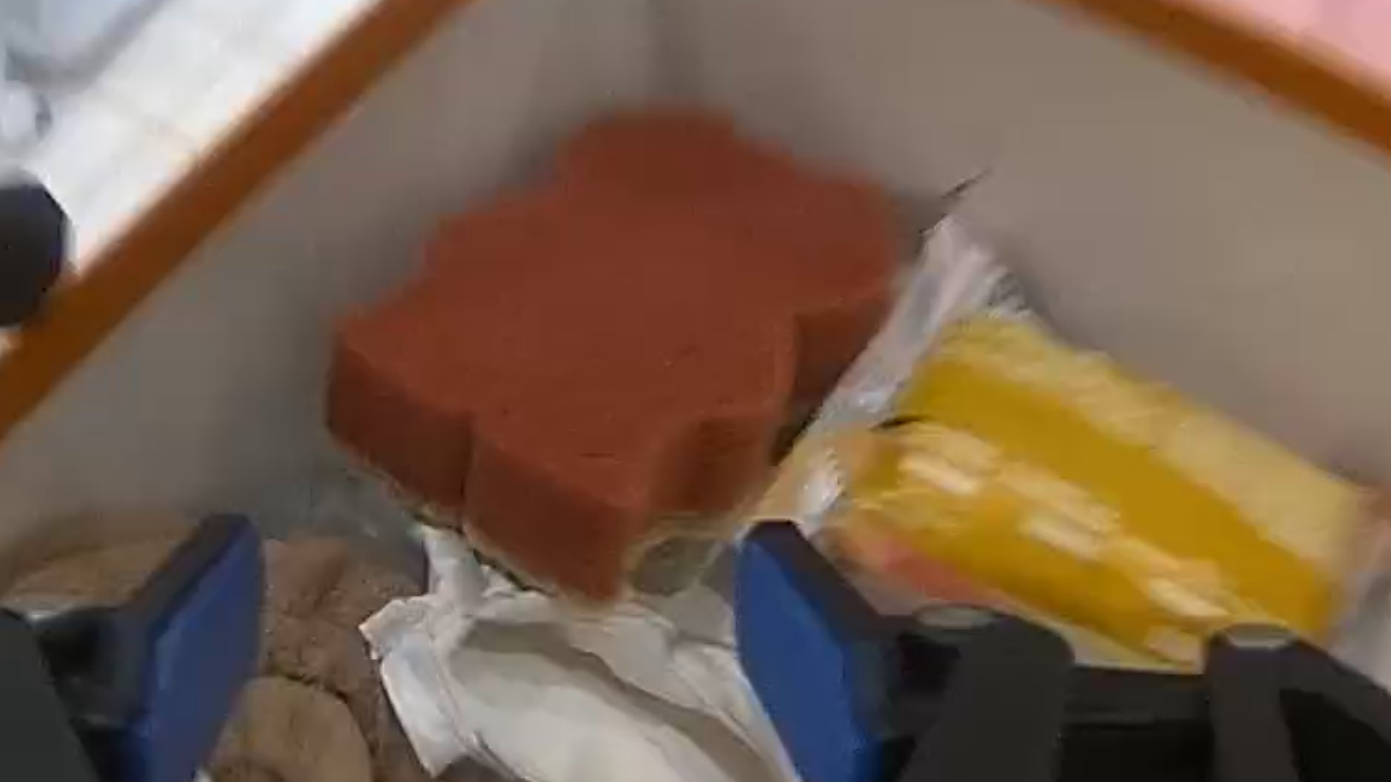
Q: Determine whether the brown sponge near (593,361) is wider than 0.03 meters. (yes/no)
A: Yes
